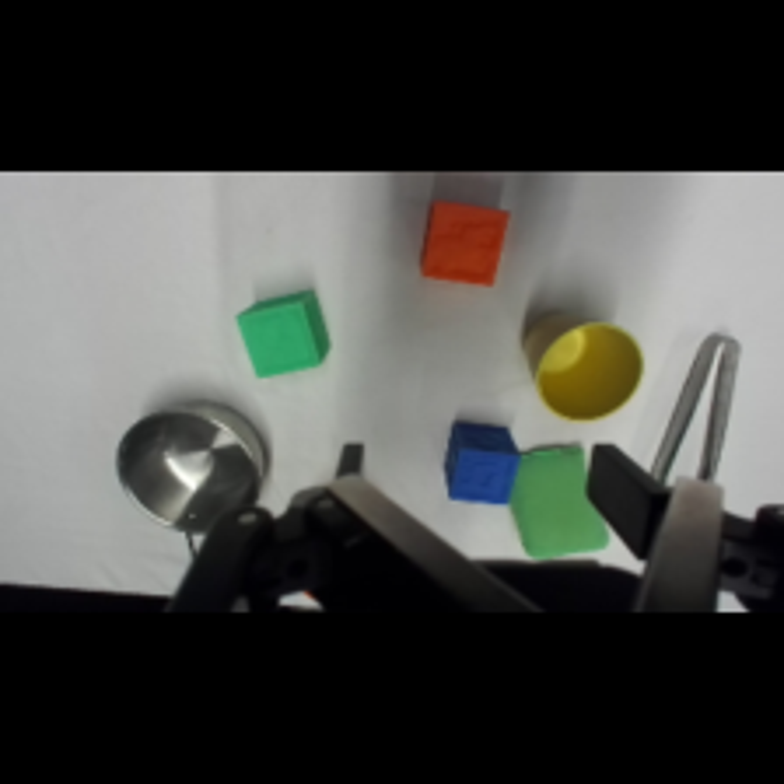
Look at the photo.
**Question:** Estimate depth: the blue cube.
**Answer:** 15.2 inches

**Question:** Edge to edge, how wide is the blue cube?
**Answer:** 2.4 inches

